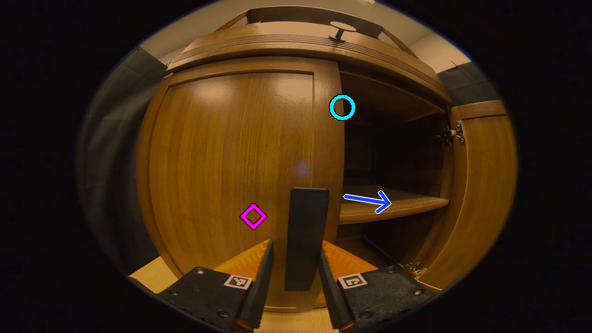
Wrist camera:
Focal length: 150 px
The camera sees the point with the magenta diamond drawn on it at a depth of 14cm.
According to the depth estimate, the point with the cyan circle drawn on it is 15cm from the camera.
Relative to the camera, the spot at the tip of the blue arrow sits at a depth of 20cm.
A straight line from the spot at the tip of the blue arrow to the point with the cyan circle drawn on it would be 18cm long.
